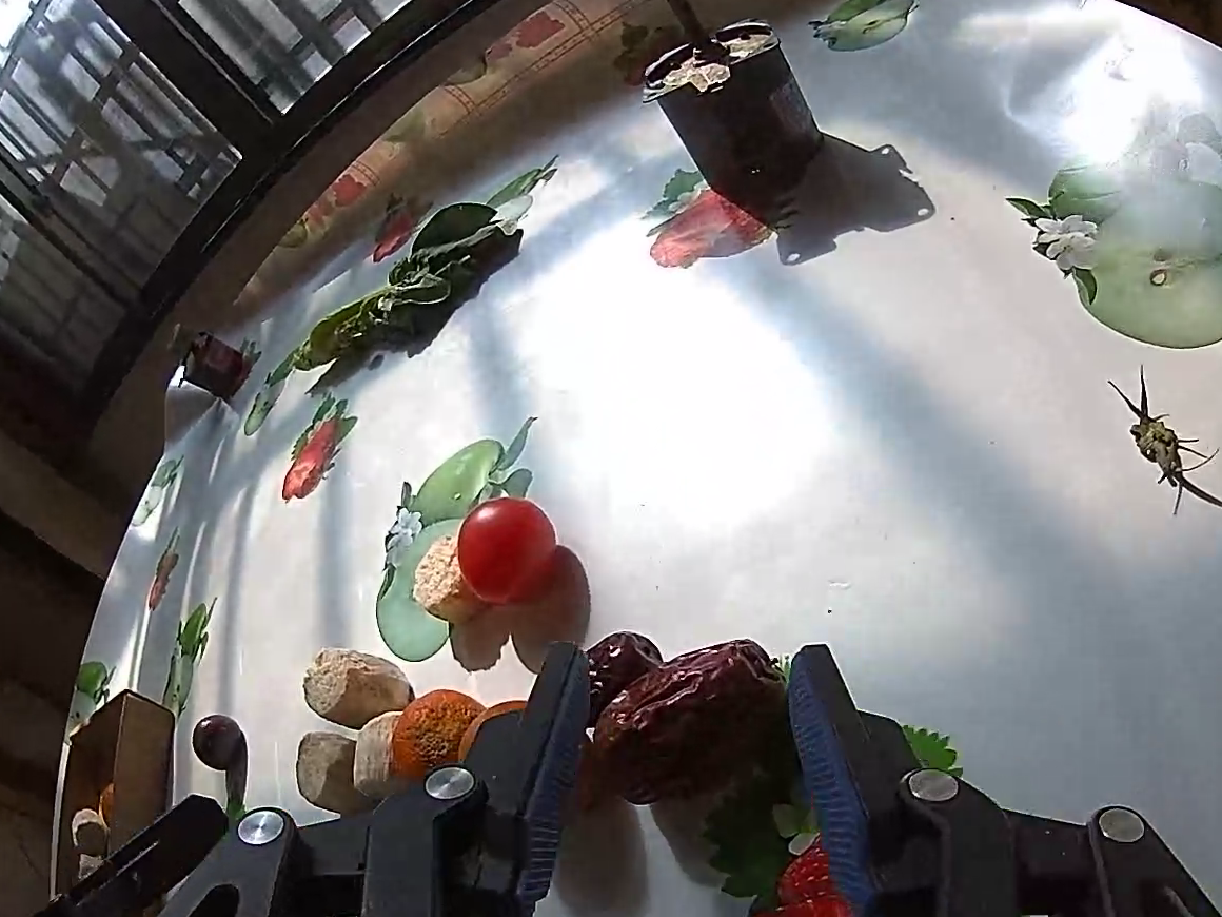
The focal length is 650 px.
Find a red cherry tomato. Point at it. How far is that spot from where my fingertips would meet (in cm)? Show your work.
Where the fingertips would meet: pixel (688, 669), depth ~ 12.9 cm
Red cherry tomato: pixel (509, 542), depth ~ 17.8 cm
Forward = object depth - fingertip depth = 17.8 - 12.9 = 4.9 cm
Right of the fingertips ~ -5.0 cm
Down from the fingertips ~ -2.2 cm
Distance = sqrt(forward**2 + right**2 + down**2) = sqrt(4.9**2 + (-5.0)**2 + (-2.2)**2) = 7.3 cm
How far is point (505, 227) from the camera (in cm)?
33.7
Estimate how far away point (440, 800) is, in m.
0.071
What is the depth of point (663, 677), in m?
0.130
